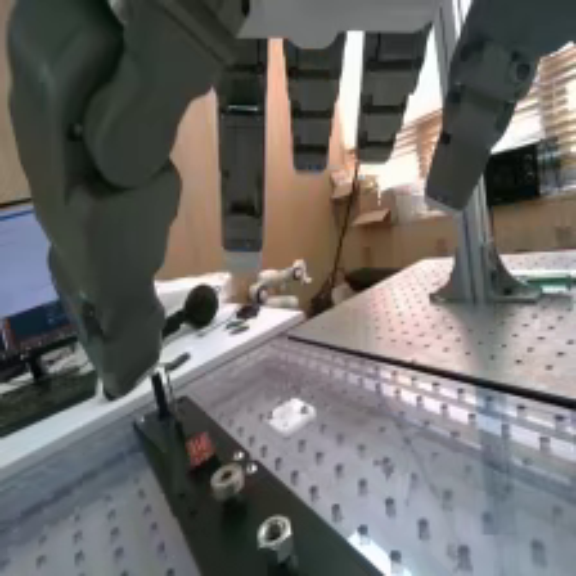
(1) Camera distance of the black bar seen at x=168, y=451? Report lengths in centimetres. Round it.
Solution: I'd estimate 34 centimeters.
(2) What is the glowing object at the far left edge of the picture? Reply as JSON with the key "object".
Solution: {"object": "monitor"}
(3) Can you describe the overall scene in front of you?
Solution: My grey robotic hand hangs over a work surface full of holes, with a black plate holding metal nuts and posts below it. A white desk with a lit screen is to the left, and a raised metal table with holes and an upright metal post is to the right. Wood-toned walls, cardboard boxes and a bright window with blinds are in the background.
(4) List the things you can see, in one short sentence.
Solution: I can see grey robot fingers, a black plate with metal nuts, a small white piece, a perforated metal table, a metal post, a lit monitor, a white desk, cardboard boxes and window blinds.
